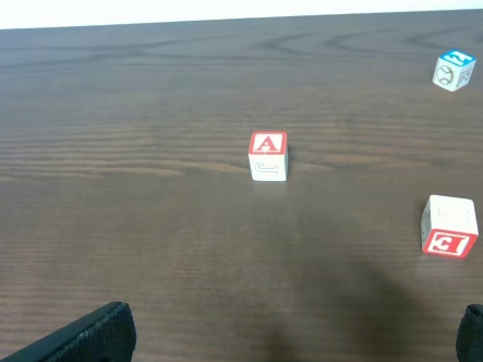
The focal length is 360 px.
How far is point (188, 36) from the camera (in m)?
0.518
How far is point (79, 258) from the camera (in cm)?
26.3
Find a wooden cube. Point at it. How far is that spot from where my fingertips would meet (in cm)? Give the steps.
Where the fingertips would meet: pixel (289, 322), depth: about 9.5 cm
Wooden cube: pixel (448, 218), depth: about 23.8 cm
Ahead = object depth - fingertip depth = 23.8 - 9.5 = 14.3 cm
Right of the fingertips: about 10.5 cm
Down from the fingertips: about -1.9 cm
Straight-line distance = sqrt(ahead^2 + right^2 + down^2) = sqrt(14.3^2 + 10.5^2 + (-1.9)^2) = 17.8 cm
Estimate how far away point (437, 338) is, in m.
0.215
